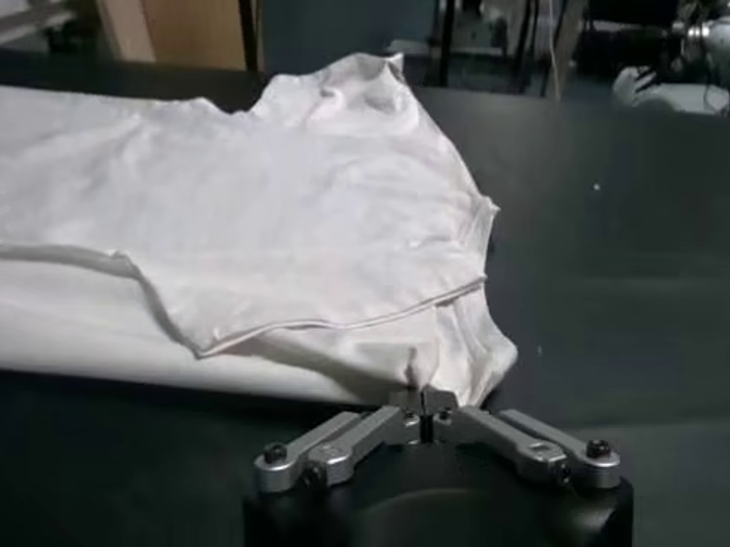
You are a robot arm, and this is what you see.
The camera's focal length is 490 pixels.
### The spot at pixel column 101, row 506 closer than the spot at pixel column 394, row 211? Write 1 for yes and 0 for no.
1

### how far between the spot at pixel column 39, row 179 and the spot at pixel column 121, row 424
That's roughly 25.5 centimeters.

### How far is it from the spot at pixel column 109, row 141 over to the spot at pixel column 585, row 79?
~340.6 centimeters

